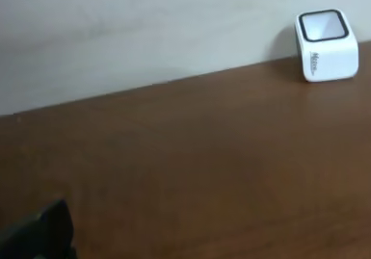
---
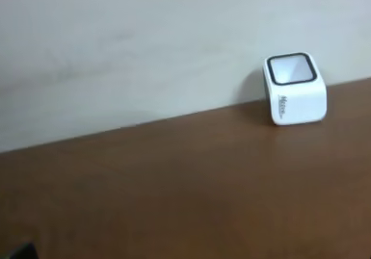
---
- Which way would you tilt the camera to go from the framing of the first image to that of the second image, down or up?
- up
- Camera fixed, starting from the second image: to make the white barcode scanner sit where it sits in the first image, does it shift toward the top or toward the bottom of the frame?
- toward the top
